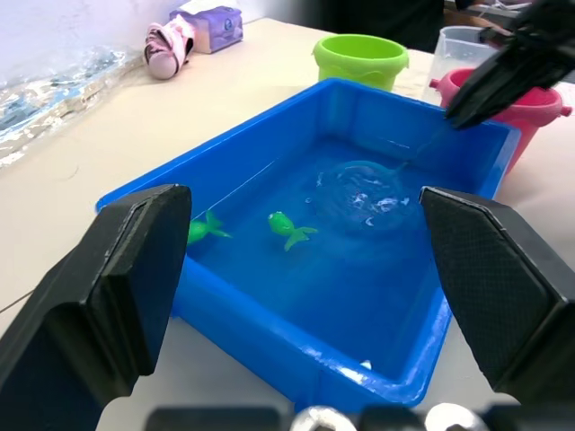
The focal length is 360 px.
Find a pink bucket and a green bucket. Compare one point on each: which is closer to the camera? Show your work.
Pink bucket: pixel (540, 107), depth ~ 30.8 cm
Green bucket: pixel (370, 60), depth ~ 41.0 cm
Comparison: 30.8 < 41.0
Answer: pink bucket
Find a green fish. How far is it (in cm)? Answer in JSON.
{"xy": [280, 224], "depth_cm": 29.3}
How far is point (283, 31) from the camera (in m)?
0.841
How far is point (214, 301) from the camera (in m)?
0.180
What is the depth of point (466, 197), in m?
0.081
